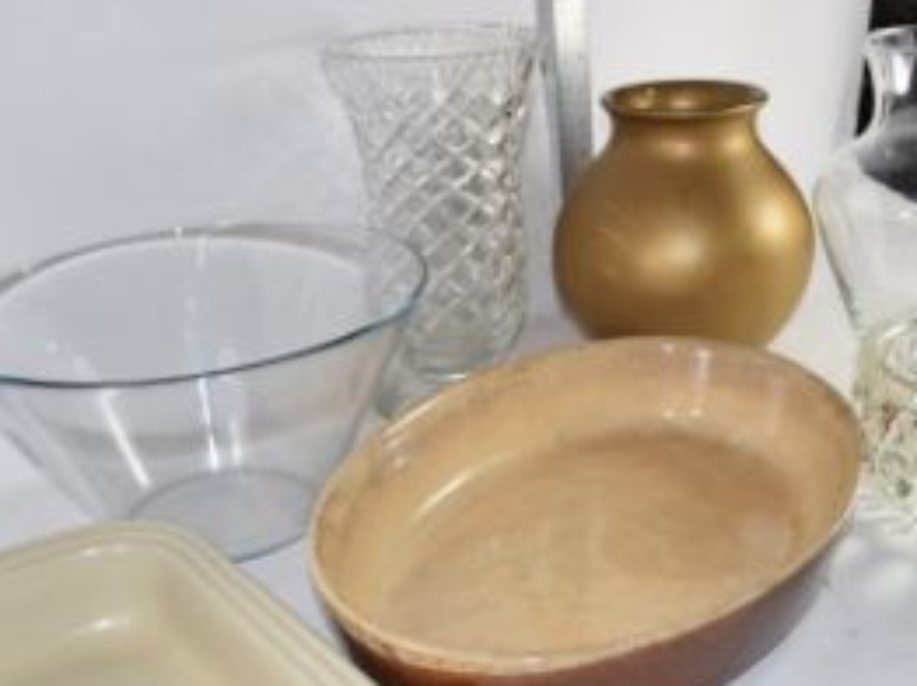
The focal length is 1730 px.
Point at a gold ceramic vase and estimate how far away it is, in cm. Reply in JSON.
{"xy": [684, 222], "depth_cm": 87.8}
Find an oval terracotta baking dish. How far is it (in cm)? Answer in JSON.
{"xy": [586, 533], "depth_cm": 79.6}
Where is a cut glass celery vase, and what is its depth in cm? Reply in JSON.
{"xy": [446, 183], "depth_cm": 92.0}
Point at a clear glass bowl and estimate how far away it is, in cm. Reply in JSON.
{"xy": [190, 369], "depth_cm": 88.8}
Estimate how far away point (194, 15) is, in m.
0.860
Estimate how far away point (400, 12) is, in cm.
94.4
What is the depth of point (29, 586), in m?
0.764
